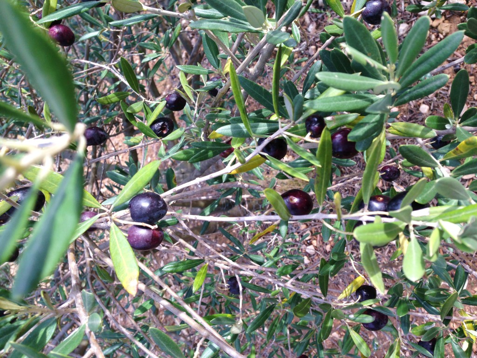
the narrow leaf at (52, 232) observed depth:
136mm
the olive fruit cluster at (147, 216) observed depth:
239mm
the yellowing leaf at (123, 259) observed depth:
215mm
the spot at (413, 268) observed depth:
174mm
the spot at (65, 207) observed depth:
137mm
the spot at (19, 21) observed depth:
128mm
